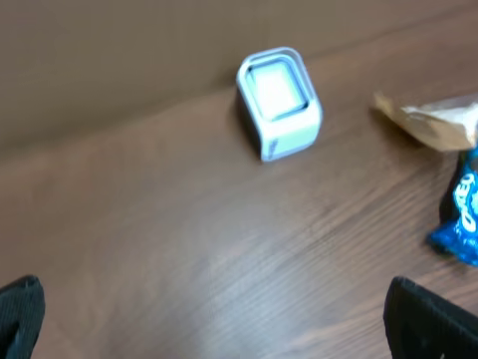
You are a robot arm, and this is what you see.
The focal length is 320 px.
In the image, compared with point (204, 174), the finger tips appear lower.
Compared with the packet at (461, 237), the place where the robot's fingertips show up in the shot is lower.
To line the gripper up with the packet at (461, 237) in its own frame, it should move 0.30 meters right and 0.15 meters down.
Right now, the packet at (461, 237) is 0.41 meters from the gripper tips.
